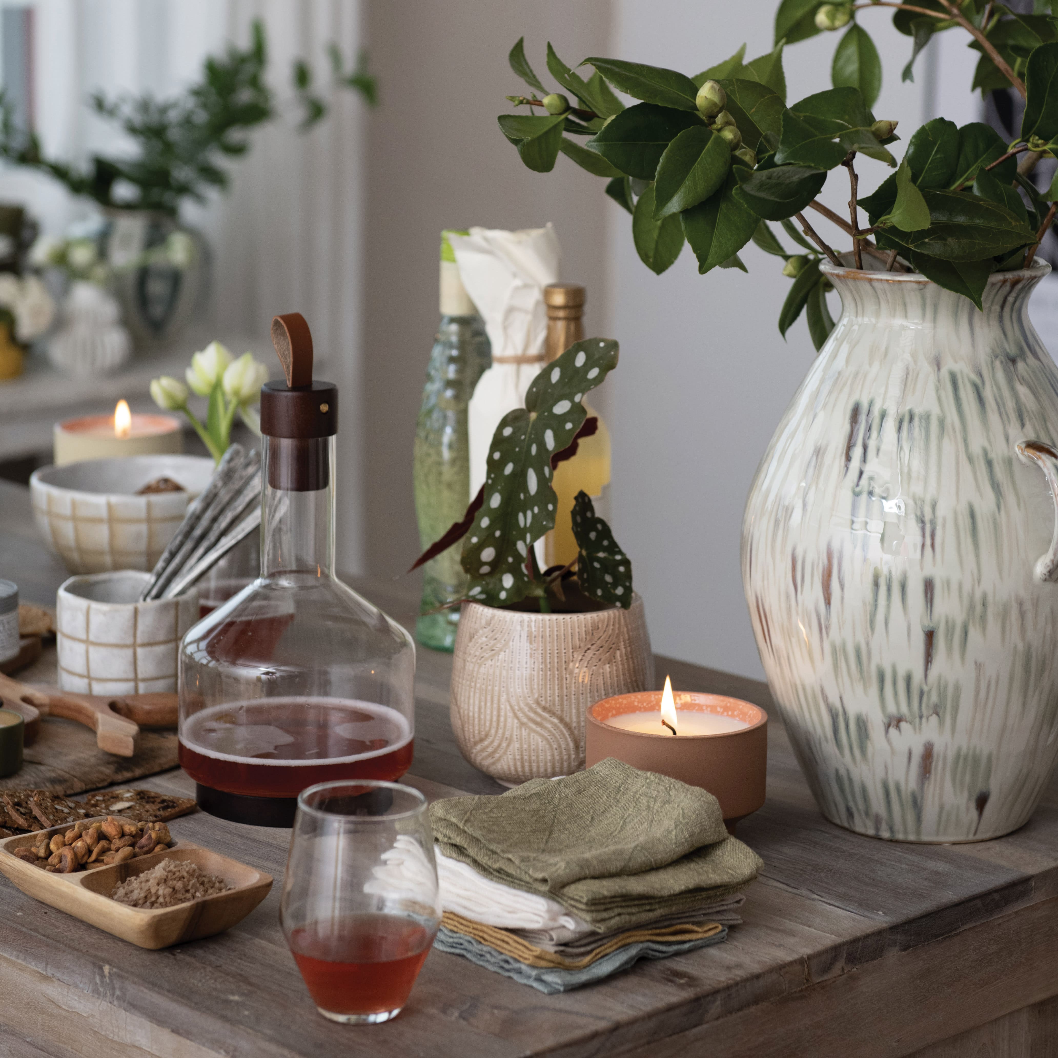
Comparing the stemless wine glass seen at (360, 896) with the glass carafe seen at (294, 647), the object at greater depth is the glass carafe.
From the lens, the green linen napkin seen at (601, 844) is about 1.162m away.
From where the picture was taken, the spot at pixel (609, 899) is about 1.124m away.
